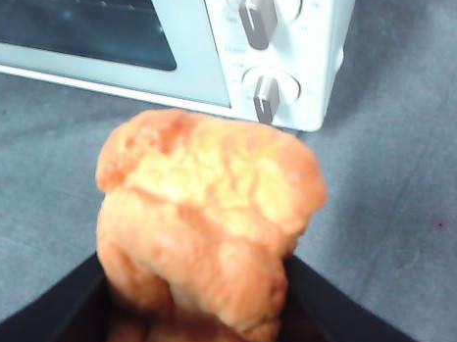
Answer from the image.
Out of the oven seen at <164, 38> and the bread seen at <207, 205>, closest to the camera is the bread.
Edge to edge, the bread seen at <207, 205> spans 0.042 m.
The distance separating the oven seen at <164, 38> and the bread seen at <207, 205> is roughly 0.209 m.
